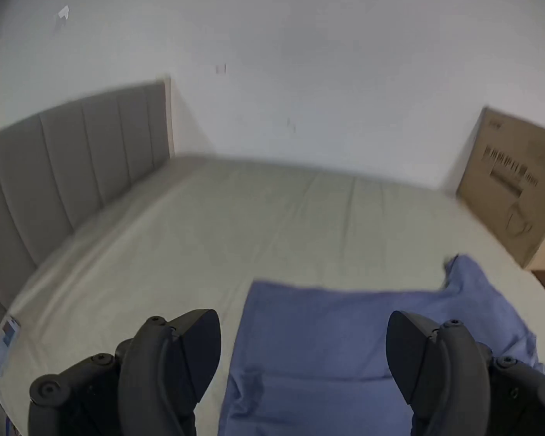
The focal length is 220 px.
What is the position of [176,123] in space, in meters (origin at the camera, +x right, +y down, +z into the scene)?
(-0.480, -0.451, 0.956)

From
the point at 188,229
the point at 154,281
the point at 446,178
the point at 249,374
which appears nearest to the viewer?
the point at 249,374

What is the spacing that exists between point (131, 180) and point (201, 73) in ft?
1.768

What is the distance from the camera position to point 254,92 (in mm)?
838

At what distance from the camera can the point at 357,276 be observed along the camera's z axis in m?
0.424

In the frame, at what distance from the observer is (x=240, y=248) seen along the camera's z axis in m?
0.481

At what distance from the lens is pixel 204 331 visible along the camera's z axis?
0.093m

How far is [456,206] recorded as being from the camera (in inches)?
29.30

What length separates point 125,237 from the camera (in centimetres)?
48.1

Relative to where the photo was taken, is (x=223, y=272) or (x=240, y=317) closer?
(x=240, y=317)

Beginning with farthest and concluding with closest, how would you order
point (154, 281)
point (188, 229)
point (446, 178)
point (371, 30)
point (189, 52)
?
point (446, 178), point (189, 52), point (371, 30), point (188, 229), point (154, 281)

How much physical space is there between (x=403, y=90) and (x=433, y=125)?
0.220m

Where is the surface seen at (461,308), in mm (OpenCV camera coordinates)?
(395, 202, 325)

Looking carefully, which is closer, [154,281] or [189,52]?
[154,281]

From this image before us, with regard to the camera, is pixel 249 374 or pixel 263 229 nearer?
pixel 249 374

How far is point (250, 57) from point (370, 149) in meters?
0.655

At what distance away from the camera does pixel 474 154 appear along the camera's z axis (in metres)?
0.741

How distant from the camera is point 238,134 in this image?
952mm

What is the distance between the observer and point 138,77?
0.837 metres

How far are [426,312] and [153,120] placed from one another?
1.098m

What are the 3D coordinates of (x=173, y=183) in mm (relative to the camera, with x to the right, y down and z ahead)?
(-354, -120, 732)

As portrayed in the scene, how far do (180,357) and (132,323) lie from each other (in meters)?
0.340

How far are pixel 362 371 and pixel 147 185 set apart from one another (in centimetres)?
81.3
